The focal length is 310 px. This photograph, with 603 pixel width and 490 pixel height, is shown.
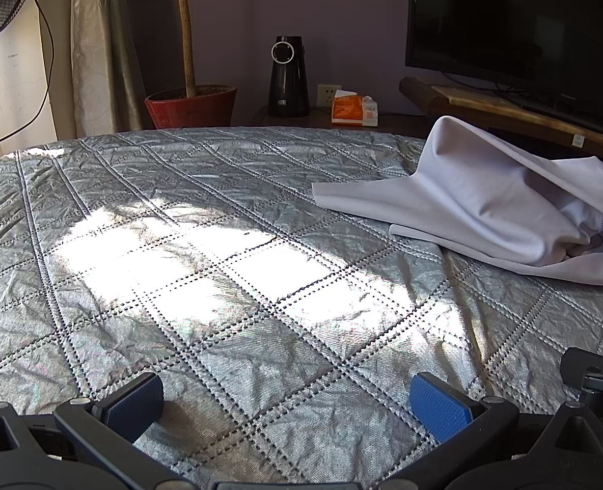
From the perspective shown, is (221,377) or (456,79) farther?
(456,79)

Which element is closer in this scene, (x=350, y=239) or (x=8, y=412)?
(x=8, y=412)

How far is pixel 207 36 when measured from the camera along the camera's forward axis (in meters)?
1.048

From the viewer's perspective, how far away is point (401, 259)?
0.207 meters

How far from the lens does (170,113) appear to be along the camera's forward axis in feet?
2.637

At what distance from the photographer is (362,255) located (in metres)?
0.206

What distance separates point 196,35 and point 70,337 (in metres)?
1.221

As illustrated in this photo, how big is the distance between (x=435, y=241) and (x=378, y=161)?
13.7cm

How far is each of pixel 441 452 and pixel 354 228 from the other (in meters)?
0.178

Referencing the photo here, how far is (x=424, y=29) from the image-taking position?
781 millimetres

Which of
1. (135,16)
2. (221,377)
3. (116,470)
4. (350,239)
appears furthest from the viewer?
(135,16)

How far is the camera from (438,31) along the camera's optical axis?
0.777 metres

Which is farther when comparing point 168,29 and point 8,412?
point 168,29

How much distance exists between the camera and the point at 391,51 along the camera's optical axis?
3.451ft

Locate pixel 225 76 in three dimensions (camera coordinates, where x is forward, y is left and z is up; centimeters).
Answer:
(112.0, 25.5, 59.7)

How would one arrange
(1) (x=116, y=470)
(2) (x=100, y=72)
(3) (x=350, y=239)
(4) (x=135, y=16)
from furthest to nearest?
(4) (x=135, y=16) → (2) (x=100, y=72) → (3) (x=350, y=239) → (1) (x=116, y=470)

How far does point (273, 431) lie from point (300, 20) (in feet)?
4.019

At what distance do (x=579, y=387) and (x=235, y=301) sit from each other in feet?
0.576

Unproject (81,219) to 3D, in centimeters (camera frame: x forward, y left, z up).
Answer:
(23.3, 16.8, 2.4)

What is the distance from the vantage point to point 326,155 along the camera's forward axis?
1.135 feet

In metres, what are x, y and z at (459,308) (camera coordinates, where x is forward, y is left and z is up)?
(0.172, -0.084, -0.032)

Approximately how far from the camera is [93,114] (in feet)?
2.689

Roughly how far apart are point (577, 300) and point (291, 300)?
19.0cm
